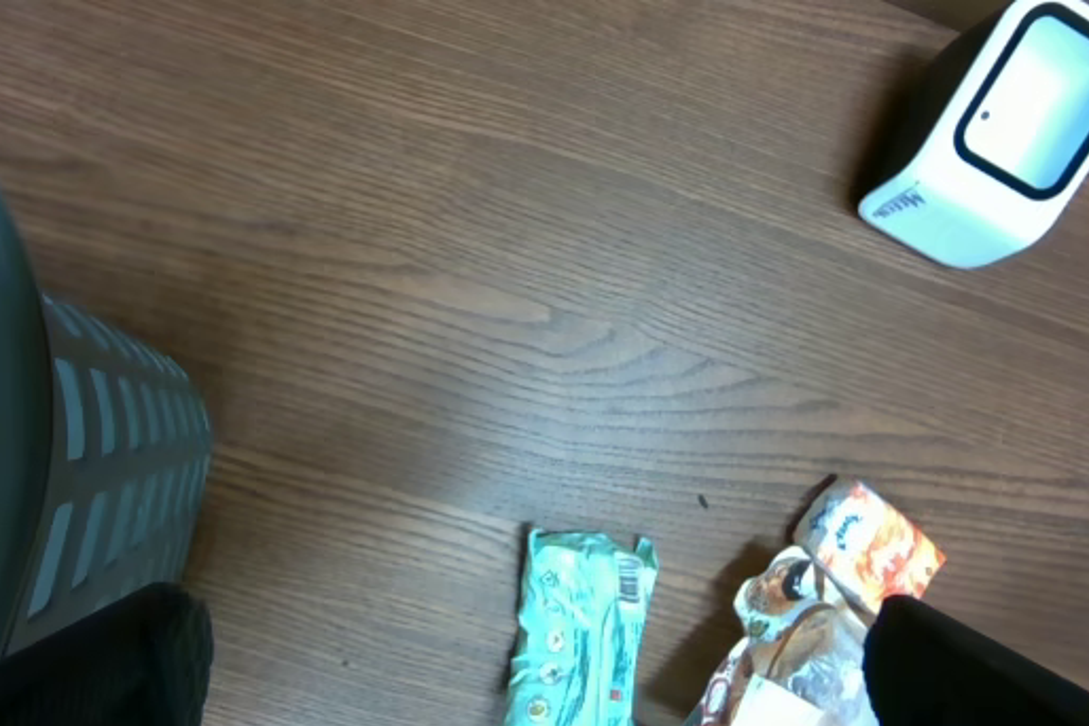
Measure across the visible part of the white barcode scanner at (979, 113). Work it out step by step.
Physical span: about 10.2 cm
Opposite edges: (925, 78), (1081, 180)
Span in pixels = sqrt((1081 - 925)^2 + (180 - 78)^2) = 186 px
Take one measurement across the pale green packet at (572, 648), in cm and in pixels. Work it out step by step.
Physical span: about 6.3 cm
Opposite edges: (518, 642), (636, 657)
Span in pixels = sqrt((636 - 518)^2 + (657 - 642)^2) = 119 px
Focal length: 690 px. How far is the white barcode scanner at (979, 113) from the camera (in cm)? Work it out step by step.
Distance from the camera = focal length * physical span / span in pixels = 690 * 10.2 / 186 = 37.8 cm
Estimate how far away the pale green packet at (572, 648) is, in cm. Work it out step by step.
Distance from the camera = focal length * physical span / span in pixels = 690 * 6.3 / 119 = 36.5 cm
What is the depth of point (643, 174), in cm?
40.7
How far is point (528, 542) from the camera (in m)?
0.373
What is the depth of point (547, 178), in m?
0.399
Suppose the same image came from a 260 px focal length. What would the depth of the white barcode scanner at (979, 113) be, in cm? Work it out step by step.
Distance from the camera = focal length * physical span / span in pixels = 260 * 10.2 / 186 = 14.3 cm
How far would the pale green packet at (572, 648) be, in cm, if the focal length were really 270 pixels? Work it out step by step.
Distance from the camera = focal length * physical span / span in pixels = 270 * 6.3 / 119 = 14.3 cm
